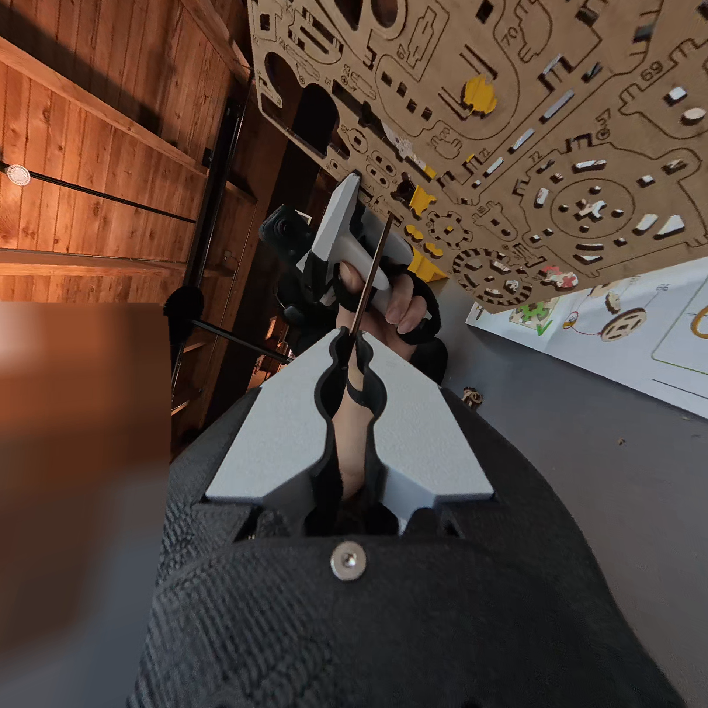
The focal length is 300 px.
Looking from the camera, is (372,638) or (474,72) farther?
(474,72)

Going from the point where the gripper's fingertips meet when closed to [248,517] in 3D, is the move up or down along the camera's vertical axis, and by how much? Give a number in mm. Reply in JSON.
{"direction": "down", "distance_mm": 46}

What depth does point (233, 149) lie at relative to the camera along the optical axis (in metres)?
3.582

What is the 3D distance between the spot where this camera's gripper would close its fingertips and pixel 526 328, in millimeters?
113

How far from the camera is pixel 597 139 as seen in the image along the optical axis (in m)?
0.080

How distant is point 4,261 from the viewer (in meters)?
2.005

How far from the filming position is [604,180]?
0.086m

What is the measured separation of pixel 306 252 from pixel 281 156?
548.2 cm

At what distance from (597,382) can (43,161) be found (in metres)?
3.495

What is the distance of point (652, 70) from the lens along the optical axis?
65mm

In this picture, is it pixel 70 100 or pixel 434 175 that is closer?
pixel 434 175

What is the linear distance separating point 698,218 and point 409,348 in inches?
8.19

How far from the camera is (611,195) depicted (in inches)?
3.43

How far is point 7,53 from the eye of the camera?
1.638 meters

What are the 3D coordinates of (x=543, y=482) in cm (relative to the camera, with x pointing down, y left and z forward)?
(2.9, -4.3, 6.7)

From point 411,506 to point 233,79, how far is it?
524.1 cm

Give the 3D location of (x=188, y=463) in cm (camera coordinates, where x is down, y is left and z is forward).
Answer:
(2.6, 4.0, 7.1)

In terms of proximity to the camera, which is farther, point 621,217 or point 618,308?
point 618,308

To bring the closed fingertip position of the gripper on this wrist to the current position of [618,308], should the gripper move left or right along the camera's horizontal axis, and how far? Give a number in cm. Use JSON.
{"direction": "right", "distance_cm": 11.7}

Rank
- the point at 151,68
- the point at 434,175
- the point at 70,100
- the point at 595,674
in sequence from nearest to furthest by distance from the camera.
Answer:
the point at 595,674, the point at 434,175, the point at 70,100, the point at 151,68

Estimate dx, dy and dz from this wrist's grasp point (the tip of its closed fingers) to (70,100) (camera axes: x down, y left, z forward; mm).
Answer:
(-1872, 2109, 2059)

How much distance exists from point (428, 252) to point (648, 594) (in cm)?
15.8

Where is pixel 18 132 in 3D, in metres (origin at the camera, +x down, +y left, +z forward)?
(-1.503, 2.274, 2.016)

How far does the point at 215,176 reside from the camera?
362.1cm

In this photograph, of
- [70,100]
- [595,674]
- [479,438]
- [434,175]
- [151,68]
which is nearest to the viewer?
[595,674]

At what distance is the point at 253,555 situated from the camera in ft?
0.167

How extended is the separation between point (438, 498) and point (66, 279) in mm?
3833
